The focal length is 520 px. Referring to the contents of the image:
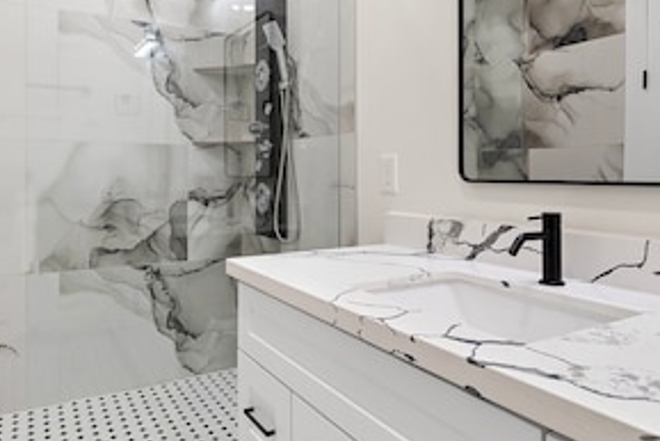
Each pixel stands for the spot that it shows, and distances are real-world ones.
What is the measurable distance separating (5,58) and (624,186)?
198 centimetres

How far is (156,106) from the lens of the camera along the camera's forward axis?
1987 millimetres

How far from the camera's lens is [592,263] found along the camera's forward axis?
42.7 inches

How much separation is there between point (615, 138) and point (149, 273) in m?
1.69

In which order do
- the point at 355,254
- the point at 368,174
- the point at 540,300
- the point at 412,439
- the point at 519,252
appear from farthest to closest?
the point at 368,174
the point at 355,254
the point at 519,252
the point at 540,300
the point at 412,439

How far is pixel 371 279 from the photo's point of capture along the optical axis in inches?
44.3

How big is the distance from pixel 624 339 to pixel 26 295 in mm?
1970

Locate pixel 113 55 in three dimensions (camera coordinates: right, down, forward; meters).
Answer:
(-0.84, -0.64, 1.90)

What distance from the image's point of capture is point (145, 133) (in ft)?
6.51

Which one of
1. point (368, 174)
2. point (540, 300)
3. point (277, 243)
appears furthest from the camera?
point (277, 243)

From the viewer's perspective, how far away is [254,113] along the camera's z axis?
6.57 feet

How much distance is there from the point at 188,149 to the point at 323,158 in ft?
1.88

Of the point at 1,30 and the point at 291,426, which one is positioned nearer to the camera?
the point at 291,426

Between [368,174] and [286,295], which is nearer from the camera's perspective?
[286,295]

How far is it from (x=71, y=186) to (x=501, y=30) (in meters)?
1.59

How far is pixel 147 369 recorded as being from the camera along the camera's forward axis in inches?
84.4

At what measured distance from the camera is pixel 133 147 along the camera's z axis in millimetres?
1976

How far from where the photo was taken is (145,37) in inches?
76.0

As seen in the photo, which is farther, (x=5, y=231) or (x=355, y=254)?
(x=5, y=231)

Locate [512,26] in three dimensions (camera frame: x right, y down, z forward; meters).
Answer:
(0.42, -0.46, 1.21)

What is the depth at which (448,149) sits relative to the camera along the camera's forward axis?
142cm

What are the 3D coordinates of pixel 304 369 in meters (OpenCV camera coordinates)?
(-0.05, 0.27, 1.03)

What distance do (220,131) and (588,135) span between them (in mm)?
1371
